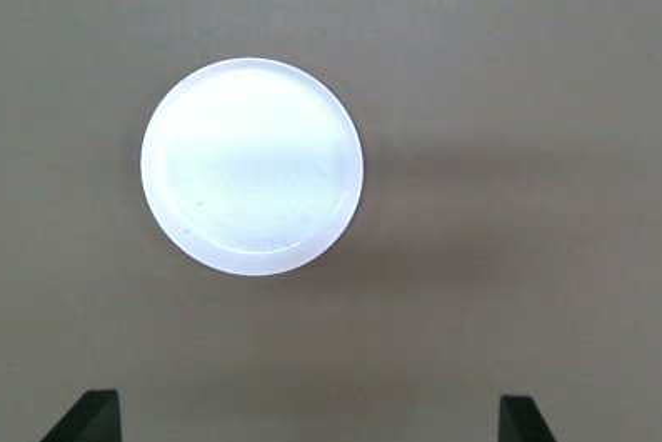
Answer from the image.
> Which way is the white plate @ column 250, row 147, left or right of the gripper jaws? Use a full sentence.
With the gripper as reference, the white plate @ column 250, row 147 sits to the left.
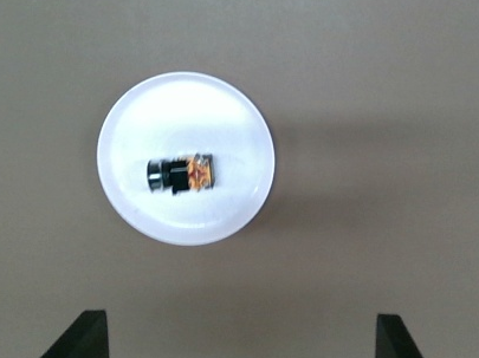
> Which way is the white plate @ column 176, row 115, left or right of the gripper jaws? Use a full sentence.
With the gripper as reference, the white plate @ column 176, row 115 sits to the left.
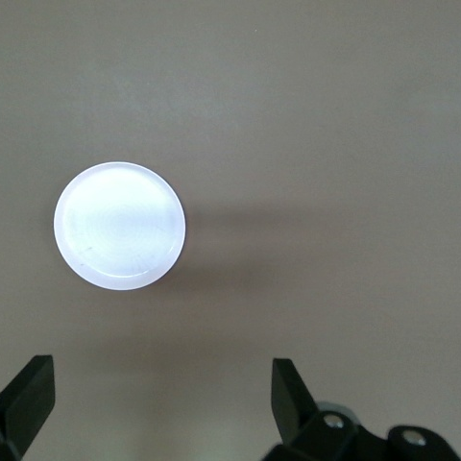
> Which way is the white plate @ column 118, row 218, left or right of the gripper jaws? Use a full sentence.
With the gripper as reference, the white plate @ column 118, row 218 sits to the left.
